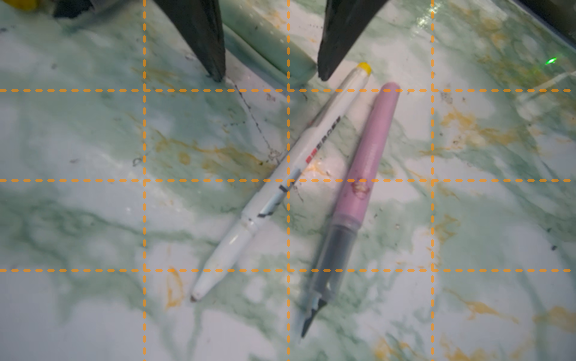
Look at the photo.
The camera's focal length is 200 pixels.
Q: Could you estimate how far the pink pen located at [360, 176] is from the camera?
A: About 8.7 cm.
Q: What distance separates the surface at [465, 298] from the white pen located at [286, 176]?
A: About 10.2 cm.
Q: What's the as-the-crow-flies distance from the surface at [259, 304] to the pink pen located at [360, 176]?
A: About 6.3 cm.
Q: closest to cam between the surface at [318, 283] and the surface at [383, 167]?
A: The surface at [318, 283].
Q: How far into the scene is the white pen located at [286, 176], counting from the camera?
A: About 7.9 cm.
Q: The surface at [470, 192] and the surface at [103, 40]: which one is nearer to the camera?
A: The surface at [103, 40].
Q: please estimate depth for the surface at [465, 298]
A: About 9.4 cm.
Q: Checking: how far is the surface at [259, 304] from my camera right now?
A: About 7.4 cm.
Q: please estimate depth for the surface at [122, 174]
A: About 7.6 cm.
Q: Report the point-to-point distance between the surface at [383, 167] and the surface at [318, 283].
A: About 6.6 cm.
